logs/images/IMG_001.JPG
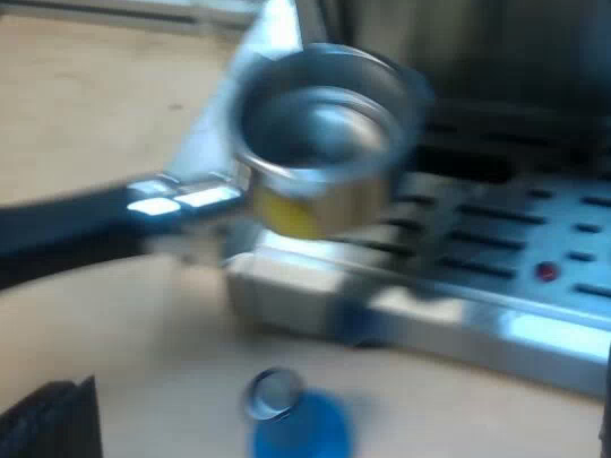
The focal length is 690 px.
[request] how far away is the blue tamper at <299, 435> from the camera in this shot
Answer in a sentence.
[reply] The blue tamper at <299, 435> lies at roughly 30.0 centimetres from the camera.
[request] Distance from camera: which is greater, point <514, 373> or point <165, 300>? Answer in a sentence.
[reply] Given point <514, 373> and point <165, 300>, the farther one from the lens is point <165, 300>.
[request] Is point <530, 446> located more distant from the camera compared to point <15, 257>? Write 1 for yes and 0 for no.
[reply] 1
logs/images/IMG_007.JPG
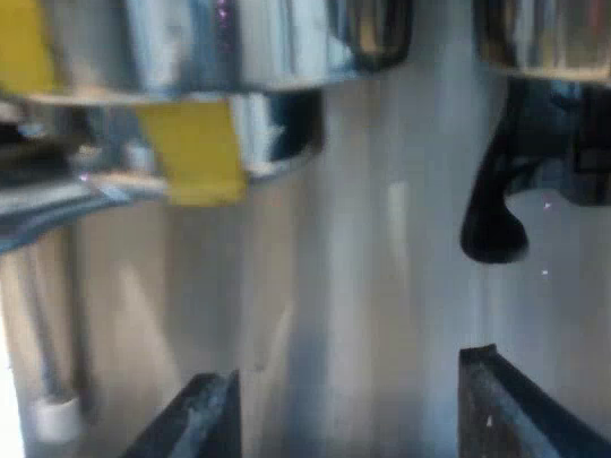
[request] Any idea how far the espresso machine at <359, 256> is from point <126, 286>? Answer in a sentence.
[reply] The direct distance between the espresso machine at <359, 256> and point <126, 286> works out to 8.1 centimetres.
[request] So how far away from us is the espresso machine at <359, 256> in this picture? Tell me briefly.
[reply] The depth of the espresso machine at <359, 256> is 21.2 centimetres.
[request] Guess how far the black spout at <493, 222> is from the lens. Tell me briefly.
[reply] The black spout at <493, 222> sits 13.9 centimetres from the camera.
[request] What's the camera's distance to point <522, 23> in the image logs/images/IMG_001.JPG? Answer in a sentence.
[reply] The camera is separated from point <522, 23> in the image logs/images/IMG_001.JPG by 32.0 centimetres.
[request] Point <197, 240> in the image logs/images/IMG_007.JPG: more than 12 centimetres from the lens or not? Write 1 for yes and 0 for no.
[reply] 1
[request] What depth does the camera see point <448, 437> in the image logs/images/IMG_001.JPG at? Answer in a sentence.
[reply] Relative to the camera, point <448, 437> in the image logs/images/IMG_001.JPG sits at a depth of 32.9 centimetres.
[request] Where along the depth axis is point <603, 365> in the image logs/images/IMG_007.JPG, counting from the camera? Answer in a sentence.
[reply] Looking through the camera, point <603, 365> in the image logs/images/IMG_007.JPG is about 20.5 centimetres away.
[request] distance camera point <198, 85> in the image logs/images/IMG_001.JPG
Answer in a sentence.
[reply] Point <198, 85> in the image logs/images/IMG_001.JPG has a depth from the camera of 51.0 centimetres.
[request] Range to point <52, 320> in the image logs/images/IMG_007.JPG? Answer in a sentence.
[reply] Point <52, 320> in the image logs/images/IMG_007.JPG appears at a camera distance of 24.4 centimetres.
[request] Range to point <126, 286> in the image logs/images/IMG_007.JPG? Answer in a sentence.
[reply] Point <126, 286> in the image logs/images/IMG_007.JPG sits 23.5 centimetres from the camera.
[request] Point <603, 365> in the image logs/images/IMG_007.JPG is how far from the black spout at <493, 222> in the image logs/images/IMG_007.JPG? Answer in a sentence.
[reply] The real-world distance between the black spout at <493, 222> in the image logs/images/IMG_007.JPG and point <603, 365> in the image logs/images/IMG_007.JPG is approximately 9.4 centimetres.
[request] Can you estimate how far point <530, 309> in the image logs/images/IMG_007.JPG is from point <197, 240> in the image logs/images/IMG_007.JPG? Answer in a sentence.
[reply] The segment joining point <197, 240> in the image logs/images/IMG_007.JPG and point <530, 309> in the image logs/images/IMG_007.JPG has a length of 10.6 centimetres.
